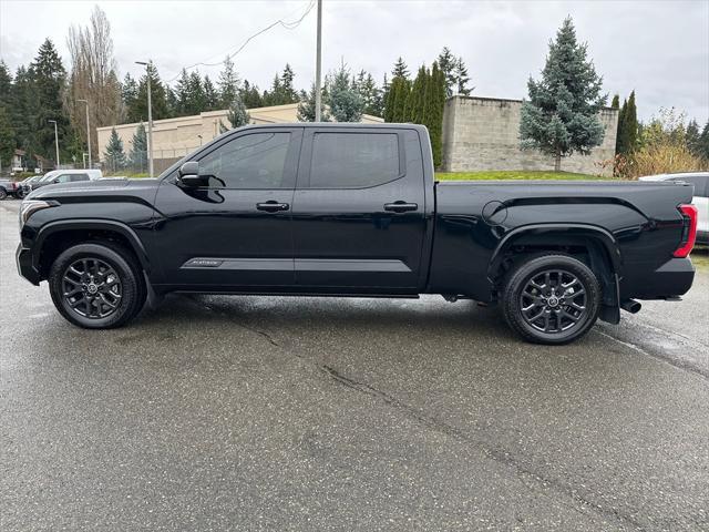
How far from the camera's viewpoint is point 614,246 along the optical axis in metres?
4.39

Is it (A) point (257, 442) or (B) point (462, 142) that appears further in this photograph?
(B) point (462, 142)

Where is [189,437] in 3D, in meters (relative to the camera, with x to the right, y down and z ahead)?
(-0.95, 0.99, 2.95)

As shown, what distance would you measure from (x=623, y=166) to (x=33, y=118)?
82813mm

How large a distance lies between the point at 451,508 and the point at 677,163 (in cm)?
2137

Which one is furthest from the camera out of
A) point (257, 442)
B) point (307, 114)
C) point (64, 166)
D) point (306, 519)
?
point (64, 166)

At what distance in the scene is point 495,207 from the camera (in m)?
4.43

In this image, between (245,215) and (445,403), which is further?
(245,215)

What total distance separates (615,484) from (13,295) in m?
6.78

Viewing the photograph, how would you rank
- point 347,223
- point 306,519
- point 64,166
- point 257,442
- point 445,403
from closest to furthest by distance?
point 306,519, point 257,442, point 445,403, point 347,223, point 64,166

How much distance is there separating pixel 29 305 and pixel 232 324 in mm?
2624

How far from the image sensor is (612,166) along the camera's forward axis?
1051 inches

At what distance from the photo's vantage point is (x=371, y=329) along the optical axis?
5.02m

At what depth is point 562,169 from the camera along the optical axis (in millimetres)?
28953

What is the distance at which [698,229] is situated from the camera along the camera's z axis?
31.3 ft

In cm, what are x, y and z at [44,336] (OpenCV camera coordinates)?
(-287, 65, 471)

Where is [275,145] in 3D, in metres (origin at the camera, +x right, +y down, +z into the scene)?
(-0.74, -1.12, 4.71)

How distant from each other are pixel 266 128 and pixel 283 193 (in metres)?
0.68

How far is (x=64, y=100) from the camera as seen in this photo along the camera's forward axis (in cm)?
6619

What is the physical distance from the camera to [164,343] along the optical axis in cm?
454

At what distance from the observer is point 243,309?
5668 mm

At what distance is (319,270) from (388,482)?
2378 millimetres

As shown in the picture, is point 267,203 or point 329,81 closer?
point 267,203
